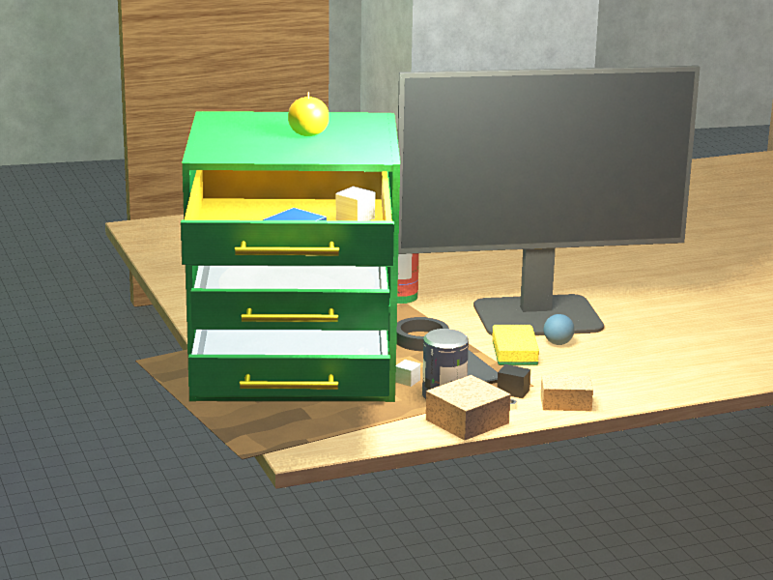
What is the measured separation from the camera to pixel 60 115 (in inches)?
243.64

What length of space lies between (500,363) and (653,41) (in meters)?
3.936

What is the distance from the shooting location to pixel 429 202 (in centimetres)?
302.5

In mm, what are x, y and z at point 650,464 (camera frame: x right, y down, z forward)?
(644, 425, 4114)

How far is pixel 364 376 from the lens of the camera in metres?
2.590

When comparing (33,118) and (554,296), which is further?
(33,118)

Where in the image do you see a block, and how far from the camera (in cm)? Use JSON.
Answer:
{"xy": [356, 205], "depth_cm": 259.7}

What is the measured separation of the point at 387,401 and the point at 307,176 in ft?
1.313

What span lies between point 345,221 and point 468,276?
3.047 ft

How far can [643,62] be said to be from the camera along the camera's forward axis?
21.801 ft

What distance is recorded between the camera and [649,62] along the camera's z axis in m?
6.652

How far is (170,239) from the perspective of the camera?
3.504m

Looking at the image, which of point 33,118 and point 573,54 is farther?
point 33,118

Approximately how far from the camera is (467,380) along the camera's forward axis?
276.1 centimetres

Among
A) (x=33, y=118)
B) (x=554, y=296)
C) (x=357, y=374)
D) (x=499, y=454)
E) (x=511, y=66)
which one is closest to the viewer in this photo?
(x=357, y=374)

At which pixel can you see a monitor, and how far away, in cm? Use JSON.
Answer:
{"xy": [544, 170], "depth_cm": 303.6}

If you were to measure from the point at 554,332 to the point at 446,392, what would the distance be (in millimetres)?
361

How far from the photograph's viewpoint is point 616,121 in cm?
302.2

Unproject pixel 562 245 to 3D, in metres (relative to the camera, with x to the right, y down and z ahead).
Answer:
(0.324, -0.082, 3.097)
